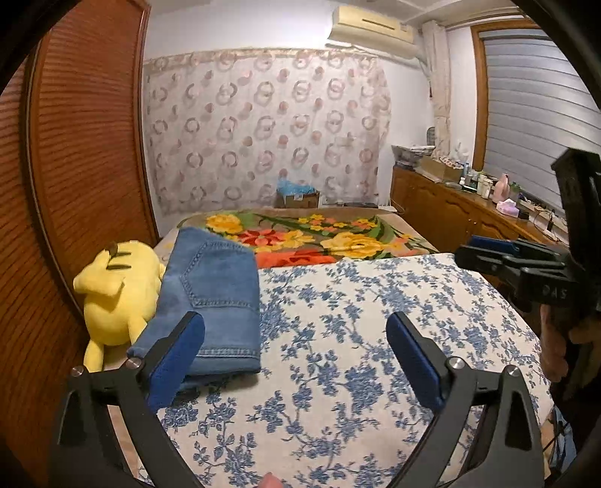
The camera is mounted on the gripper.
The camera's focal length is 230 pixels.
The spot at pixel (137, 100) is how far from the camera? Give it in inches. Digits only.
29.7
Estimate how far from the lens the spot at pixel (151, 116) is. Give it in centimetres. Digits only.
148.0
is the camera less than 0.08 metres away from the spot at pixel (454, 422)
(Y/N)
Y.
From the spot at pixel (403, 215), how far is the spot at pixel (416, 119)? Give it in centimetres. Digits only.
106.1
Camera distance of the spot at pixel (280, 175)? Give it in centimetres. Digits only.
200.1
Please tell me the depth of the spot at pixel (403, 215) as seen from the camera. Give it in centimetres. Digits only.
209.4
